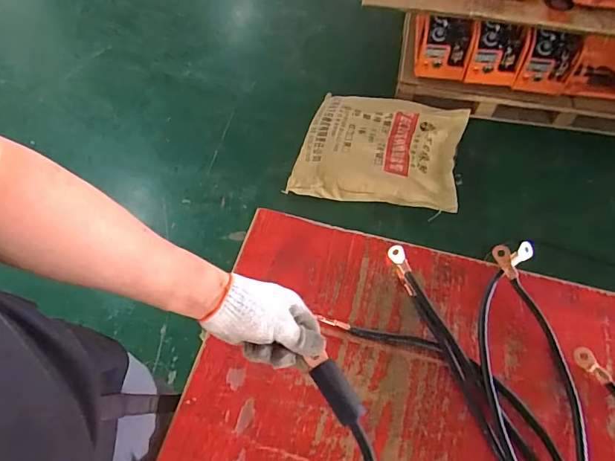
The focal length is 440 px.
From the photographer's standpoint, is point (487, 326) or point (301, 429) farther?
point (487, 326)

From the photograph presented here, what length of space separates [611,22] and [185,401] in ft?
5.814

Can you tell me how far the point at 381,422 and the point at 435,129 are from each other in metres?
1.292

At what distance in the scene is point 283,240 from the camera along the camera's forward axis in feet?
2.508

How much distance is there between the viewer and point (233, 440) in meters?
0.605

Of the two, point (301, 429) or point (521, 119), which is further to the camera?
point (521, 119)

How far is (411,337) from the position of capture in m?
0.673

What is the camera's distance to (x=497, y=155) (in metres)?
1.789

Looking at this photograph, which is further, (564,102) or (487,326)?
(564,102)

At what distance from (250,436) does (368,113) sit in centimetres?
136.7

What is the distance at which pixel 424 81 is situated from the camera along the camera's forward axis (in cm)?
183.6

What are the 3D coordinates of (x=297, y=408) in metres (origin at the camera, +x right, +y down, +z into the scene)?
(-0.014, 0.252, 0.625)

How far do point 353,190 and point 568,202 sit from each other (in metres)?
0.770

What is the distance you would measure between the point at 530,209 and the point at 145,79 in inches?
67.07

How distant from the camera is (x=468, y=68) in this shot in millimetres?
1732

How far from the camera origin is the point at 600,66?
5.413 feet

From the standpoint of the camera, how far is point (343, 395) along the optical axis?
0.477 m

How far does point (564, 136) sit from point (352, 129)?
2.929 feet

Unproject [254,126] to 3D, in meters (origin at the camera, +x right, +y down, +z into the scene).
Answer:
(-0.225, -0.443, 1.882)

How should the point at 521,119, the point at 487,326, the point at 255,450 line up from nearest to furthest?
the point at 255,450, the point at 487,326, the point at 521,119

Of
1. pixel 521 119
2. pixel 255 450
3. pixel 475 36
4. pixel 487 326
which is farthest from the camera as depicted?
pixel 521 119

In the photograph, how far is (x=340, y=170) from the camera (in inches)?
63.98

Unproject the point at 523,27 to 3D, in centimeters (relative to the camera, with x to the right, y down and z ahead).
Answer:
(78.0, -73.2, 159.5)
